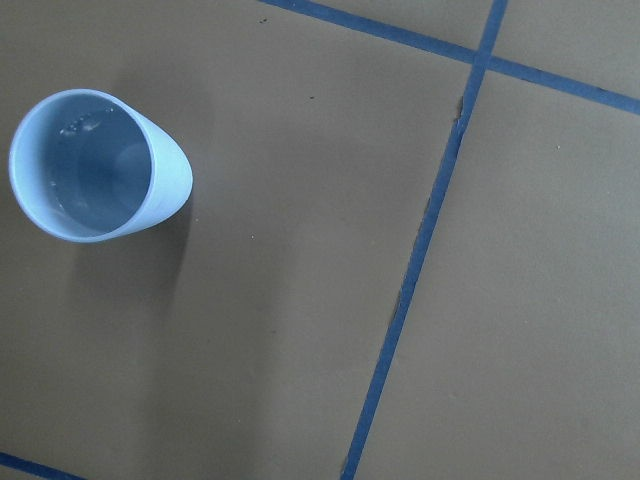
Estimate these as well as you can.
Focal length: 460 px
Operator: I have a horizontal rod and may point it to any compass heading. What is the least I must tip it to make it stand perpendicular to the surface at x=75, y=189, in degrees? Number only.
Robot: 4
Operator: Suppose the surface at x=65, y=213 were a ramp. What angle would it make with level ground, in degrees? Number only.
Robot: 88
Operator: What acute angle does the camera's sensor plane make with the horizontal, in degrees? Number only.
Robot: 4
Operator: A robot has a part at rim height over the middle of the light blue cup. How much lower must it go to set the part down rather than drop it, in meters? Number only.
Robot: 0.089
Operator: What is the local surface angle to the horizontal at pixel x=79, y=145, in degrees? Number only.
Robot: 86
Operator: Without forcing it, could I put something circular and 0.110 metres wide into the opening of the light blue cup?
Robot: nope
